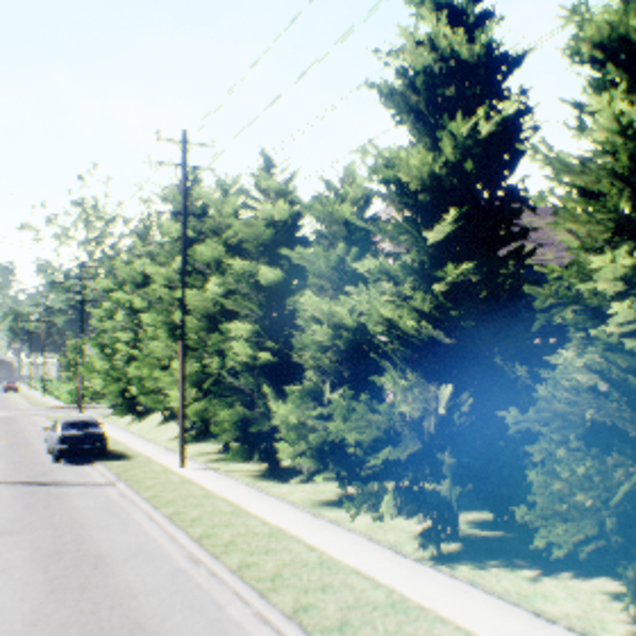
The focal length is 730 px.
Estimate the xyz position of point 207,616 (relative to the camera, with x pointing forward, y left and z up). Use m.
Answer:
(10.82, 1.53, -4.37)

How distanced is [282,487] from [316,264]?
7033 mm

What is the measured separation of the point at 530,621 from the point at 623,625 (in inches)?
51.7

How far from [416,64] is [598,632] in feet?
35.0

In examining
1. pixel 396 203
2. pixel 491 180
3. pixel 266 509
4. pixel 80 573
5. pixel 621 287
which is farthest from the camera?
pixel 266 509

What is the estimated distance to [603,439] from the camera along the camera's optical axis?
10.4 metres

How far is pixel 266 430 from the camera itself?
80.9 ft

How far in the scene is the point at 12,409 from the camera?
215ft

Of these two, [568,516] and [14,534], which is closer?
[568,516]

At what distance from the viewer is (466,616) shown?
9.97 m

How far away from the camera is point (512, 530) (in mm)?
15338

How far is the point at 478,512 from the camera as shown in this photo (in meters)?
17.3

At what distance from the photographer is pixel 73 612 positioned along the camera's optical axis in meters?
11.3

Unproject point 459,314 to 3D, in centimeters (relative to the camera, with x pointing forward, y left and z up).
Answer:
(1377, -281, 7)

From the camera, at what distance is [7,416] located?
56.5 m

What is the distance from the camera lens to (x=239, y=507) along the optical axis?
1847cm

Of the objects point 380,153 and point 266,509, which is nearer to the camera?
point 380,153

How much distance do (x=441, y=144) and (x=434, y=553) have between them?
787 cm

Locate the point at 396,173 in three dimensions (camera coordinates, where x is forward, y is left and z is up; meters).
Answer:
(14.05, -1.61, 2.80)

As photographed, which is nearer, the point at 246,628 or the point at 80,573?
the point at 246,628

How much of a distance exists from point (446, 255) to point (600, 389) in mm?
4924

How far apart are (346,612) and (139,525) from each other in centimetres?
821

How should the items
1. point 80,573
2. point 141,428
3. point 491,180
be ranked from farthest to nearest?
point 141,428 → point 491,180 → point 80,573
